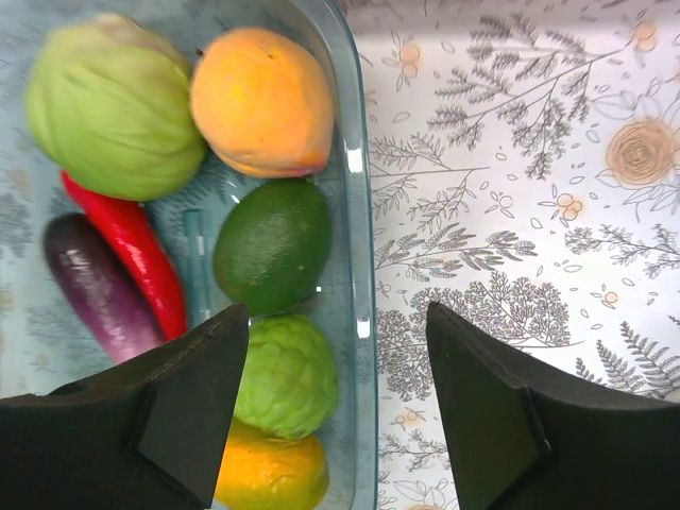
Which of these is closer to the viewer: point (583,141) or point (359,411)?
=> point (583,141)
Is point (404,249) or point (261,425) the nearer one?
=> point (261,425)
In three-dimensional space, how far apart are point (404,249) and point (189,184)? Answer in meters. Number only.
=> 0.157
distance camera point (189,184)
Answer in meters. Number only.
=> 0.295
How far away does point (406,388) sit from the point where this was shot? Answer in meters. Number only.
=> 0.300
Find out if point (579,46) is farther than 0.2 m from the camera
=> yes
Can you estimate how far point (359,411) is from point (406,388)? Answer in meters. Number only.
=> 0.039
